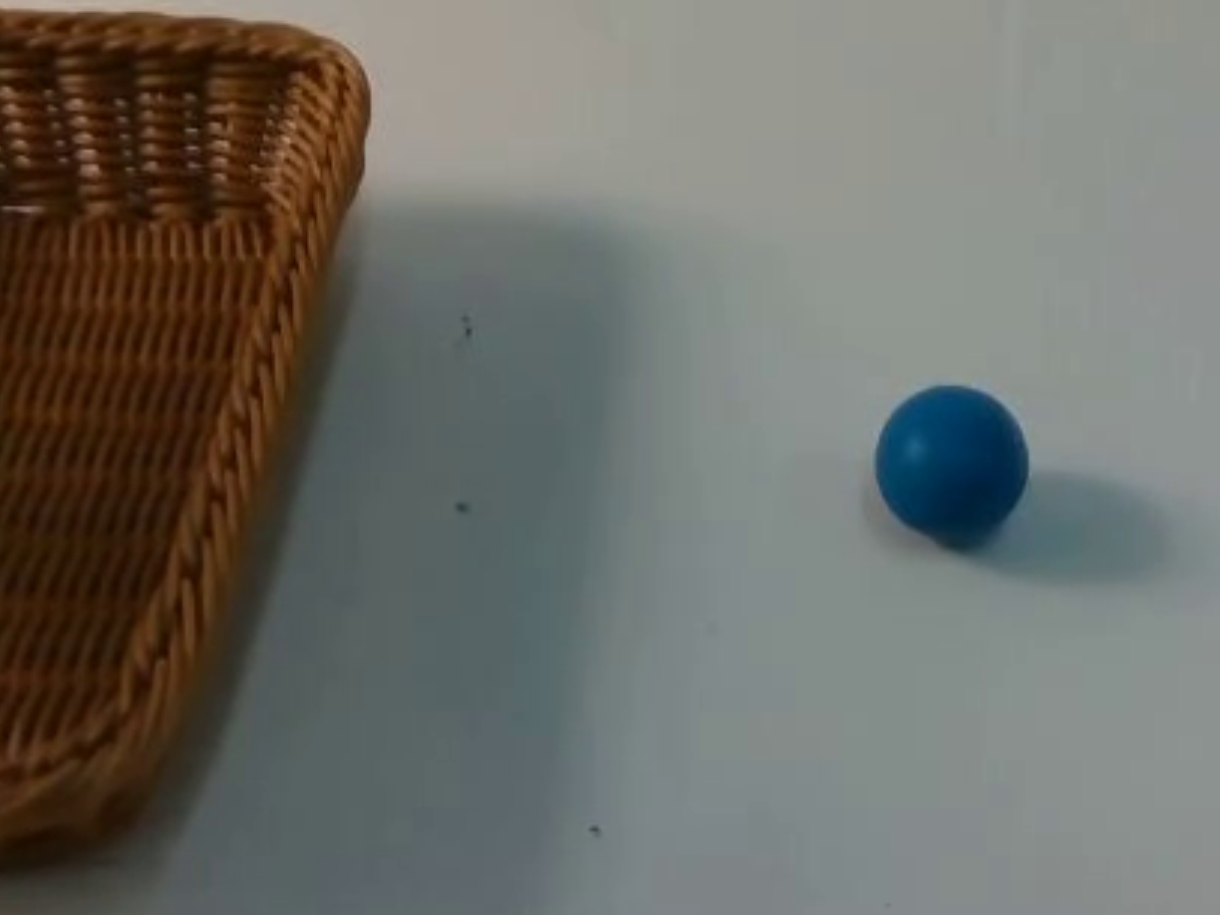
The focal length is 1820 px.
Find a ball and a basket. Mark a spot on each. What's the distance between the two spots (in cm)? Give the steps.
Ball: at (955, 464), depth ≈ 48.1 cm
Basket: at (34, 390), depth ≈ 53.0 cm
Offset in the image plane ≈ 26.2 cm
Depth offset = 53.0 - 48.1 = 4.9 cm
Total distance = sqrt(offset in the image plane^2 + depth offset^2) = sqrt(26.2^2 + 4.9^2) = 26.7 cm
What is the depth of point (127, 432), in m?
0.52
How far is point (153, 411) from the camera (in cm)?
52.4
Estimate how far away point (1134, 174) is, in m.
0.61
